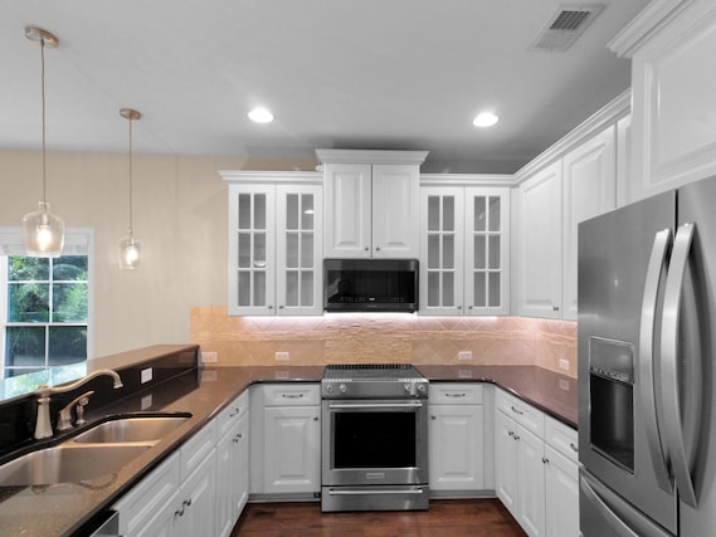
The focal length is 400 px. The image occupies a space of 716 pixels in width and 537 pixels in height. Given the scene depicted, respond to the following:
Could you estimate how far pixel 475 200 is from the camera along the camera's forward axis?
315cm

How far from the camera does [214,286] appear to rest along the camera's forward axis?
3406 millimetres

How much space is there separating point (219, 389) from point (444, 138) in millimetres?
2327

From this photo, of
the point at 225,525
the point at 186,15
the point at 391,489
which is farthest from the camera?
the point at 391,489

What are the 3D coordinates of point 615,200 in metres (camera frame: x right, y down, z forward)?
(1.22, -0.32, 1.90)

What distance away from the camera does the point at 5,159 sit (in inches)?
130

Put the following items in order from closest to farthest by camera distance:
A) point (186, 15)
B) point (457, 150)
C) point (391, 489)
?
point (186, 15) < point (391, 489) < point (457, 150)

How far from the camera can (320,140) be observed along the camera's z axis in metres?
3.04

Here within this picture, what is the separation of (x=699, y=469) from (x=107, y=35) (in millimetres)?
2553

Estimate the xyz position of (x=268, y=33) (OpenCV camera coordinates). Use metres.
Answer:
(-0.39, -1.02, 1.76)

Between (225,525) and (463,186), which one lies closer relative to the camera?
(225,525)

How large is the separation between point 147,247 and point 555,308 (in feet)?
10.3

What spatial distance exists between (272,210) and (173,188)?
3.21 feet

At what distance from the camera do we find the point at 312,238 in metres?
3.13

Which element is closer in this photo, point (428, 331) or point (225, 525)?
point (225, 525)

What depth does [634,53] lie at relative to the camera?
140cm

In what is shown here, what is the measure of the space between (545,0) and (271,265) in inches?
90.8

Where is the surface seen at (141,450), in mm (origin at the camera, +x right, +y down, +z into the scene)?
(-898, 757, 1680)

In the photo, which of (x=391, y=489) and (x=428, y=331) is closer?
(x=391, y=489)

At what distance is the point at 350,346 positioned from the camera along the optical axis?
11.0 ft

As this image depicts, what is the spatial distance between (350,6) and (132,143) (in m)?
2.33

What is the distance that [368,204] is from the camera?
301 cm

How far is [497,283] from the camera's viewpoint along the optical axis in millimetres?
3133
